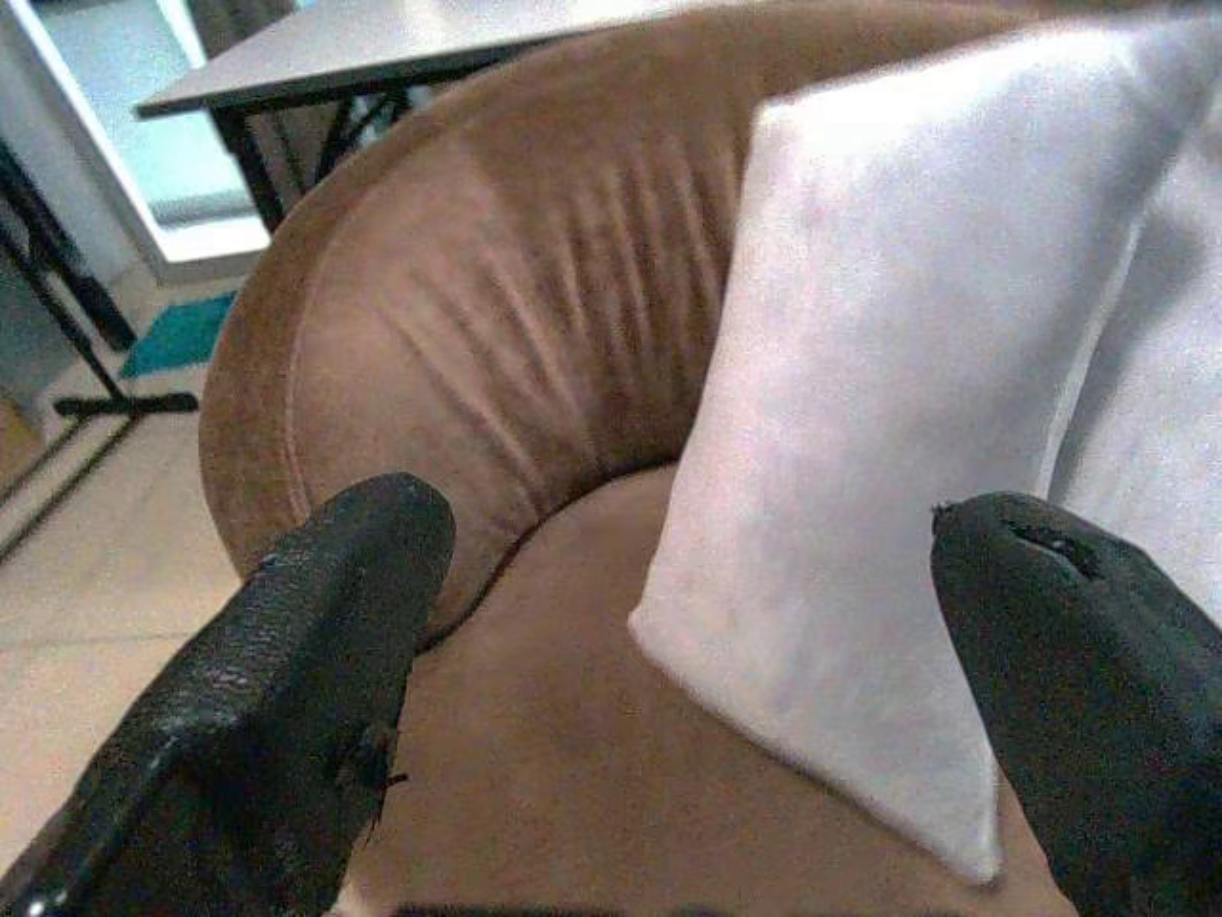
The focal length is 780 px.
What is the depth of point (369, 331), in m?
0.589
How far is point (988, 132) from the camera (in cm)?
37.6
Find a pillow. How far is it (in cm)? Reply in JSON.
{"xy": [940, 218], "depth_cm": 38.8}
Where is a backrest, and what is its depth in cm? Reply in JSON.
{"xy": [482, 316], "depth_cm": 65.1}
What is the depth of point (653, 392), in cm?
72.4
